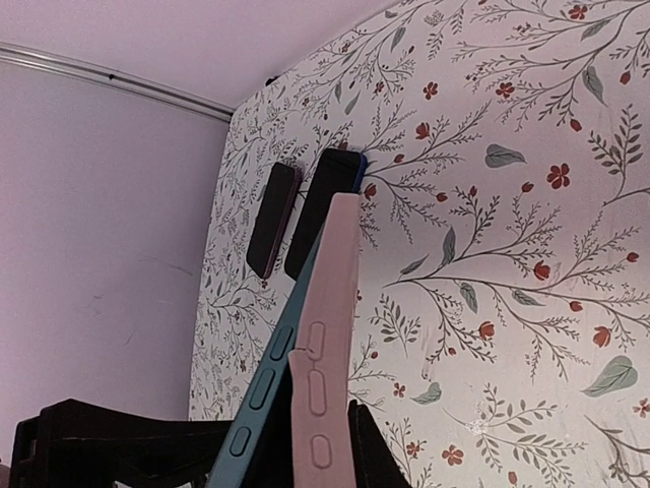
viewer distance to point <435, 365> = 231 millimetres
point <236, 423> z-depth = 67 millimetres
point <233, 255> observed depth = 537 millimetres
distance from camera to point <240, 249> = 519 millimetres
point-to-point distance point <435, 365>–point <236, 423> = 197 millimetres
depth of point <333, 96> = 390 millimetres
